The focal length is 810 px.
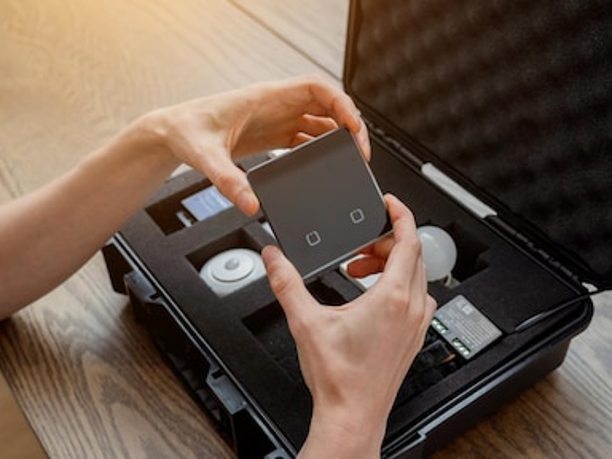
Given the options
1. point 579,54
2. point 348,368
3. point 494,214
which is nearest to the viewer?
point 348,368

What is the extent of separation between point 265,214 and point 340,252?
75mm

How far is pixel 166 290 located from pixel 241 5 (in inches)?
27.5

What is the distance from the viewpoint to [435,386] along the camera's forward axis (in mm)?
716

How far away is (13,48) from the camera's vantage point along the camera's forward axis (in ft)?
4.15

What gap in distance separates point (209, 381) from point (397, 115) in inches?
16.4

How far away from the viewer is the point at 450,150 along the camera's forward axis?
3.02 feet

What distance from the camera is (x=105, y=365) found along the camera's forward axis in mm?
813

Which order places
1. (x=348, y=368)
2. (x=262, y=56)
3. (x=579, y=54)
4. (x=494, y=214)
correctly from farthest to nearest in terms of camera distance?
(x=262, y=56), (x=494, y=214), (x=579, y=54), (x=348, y=368)

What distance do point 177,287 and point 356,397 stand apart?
9.9 inches

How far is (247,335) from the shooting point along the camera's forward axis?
0.76 metres

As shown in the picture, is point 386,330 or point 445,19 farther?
point 445,19

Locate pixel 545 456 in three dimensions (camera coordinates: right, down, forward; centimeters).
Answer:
(22, 21, 73)

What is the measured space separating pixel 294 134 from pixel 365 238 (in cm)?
19

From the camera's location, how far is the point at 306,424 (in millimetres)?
686

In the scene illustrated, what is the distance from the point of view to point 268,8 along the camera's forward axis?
1340mm

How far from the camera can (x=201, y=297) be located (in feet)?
2.60

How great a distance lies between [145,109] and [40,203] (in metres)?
0.34

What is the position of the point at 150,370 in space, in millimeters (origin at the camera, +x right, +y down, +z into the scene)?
(-155, 141, 809)

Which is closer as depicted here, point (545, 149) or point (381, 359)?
point (381, 359)

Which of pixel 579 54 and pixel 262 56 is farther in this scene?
pixel 262 56

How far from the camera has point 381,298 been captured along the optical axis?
2.11 ft

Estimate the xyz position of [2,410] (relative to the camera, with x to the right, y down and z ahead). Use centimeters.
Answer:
(-57, 34, 151)
